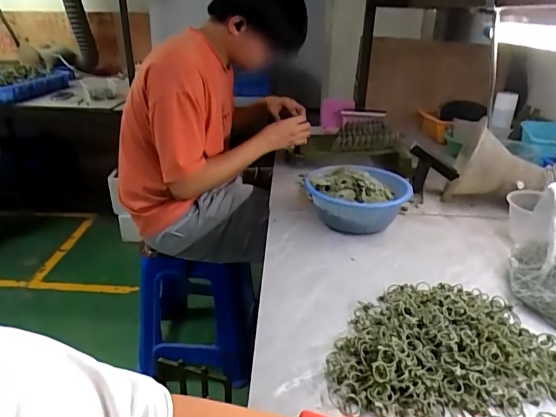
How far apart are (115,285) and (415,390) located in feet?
5.674

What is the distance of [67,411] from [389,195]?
789 millimetres

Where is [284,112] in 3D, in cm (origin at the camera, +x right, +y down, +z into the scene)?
(1.9, -30.4, 134.9)

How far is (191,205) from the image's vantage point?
115.3 cm

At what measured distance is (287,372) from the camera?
565 mm

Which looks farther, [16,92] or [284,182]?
[16,92]

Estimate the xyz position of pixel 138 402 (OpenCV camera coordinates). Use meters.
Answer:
(-0.104, 0.145, 0.325)

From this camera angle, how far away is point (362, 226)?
892mm

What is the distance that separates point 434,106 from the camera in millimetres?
1738

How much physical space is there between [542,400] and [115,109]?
2.009 m

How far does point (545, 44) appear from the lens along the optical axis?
0.889 meters

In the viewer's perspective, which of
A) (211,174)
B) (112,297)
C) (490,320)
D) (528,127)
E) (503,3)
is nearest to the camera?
(490,320)

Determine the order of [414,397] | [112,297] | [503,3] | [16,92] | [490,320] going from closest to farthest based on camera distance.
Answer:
1. [414,397]
2. [490,320]
3. [503,3]
4. [112,297]
5. [16,92]

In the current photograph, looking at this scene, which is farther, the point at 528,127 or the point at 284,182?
the point at 528,127

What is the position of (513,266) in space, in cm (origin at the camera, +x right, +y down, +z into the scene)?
(41.6, 10.3, 75.6)

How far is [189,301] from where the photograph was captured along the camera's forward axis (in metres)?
1.776

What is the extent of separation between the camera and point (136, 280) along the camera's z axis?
1977 mm

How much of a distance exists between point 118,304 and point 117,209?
53.7cm

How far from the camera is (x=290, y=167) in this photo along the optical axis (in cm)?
125.2

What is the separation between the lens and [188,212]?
1.164 meters

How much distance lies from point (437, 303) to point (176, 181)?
2.423 feet

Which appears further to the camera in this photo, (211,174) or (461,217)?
(211,174)

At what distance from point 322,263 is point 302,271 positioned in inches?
1.96
